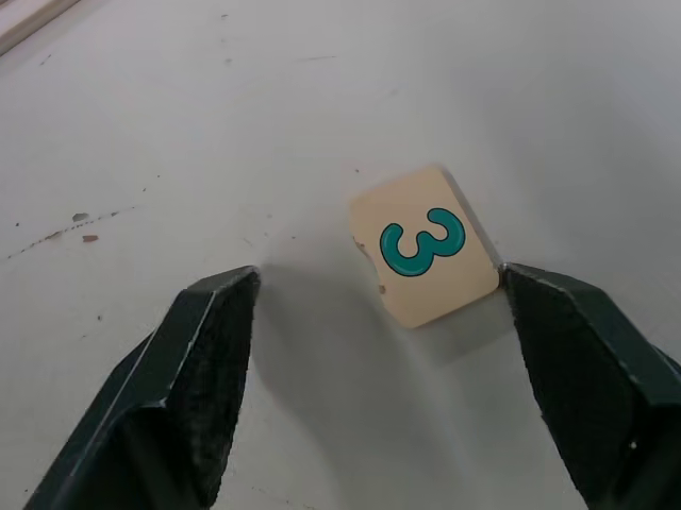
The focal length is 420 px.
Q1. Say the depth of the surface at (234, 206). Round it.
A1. 11 centimetres.

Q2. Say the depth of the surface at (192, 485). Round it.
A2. 6 centimetres.

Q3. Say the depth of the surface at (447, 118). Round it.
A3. 12 centimetres.

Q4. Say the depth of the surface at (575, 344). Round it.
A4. 7 centimetres.

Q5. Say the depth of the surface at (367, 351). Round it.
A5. 10 centimetres.

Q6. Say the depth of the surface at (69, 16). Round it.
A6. 13 centimetres.

